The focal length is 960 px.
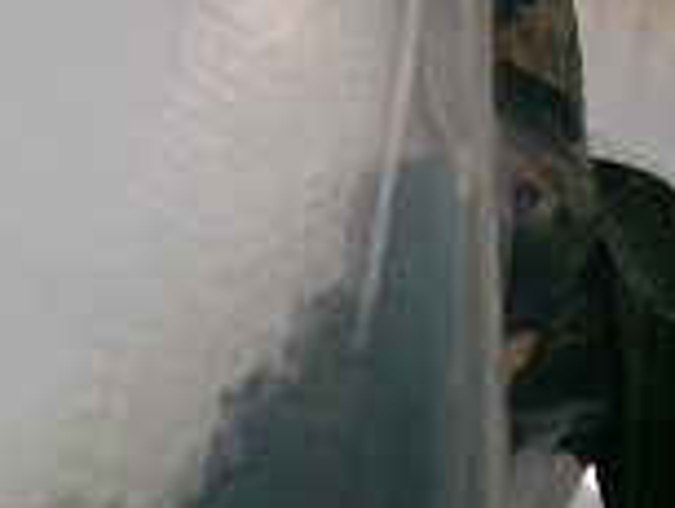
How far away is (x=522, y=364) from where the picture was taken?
0.080m

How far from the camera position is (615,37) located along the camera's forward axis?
0.273m

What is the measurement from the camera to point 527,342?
0.081m

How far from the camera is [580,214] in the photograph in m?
0.087

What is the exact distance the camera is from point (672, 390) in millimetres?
74

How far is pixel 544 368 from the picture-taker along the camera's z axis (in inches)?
3.19

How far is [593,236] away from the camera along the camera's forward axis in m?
0.087

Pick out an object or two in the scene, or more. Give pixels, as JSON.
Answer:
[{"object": "bag", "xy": [152, 196]}]

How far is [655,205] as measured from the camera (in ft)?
0.300
